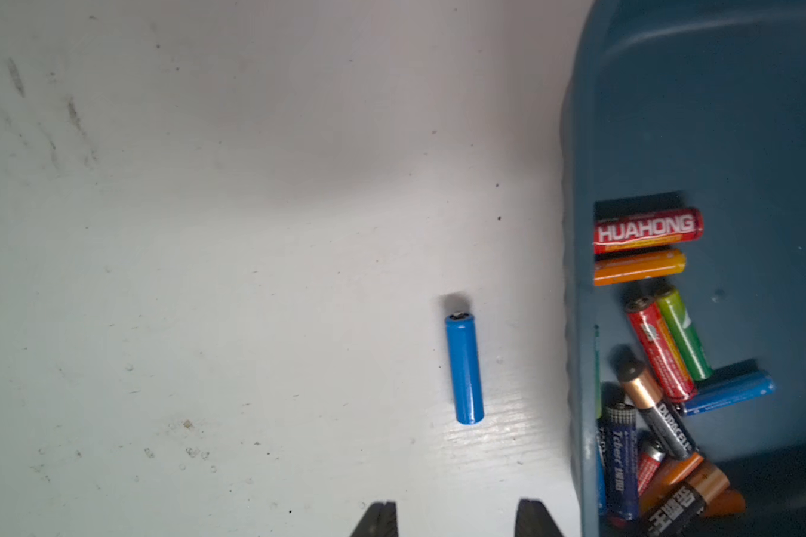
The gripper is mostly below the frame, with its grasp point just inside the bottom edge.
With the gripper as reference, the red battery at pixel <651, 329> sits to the right.
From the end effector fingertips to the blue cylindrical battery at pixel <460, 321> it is 9.0 cm.
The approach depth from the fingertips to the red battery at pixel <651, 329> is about 8.8 cm.
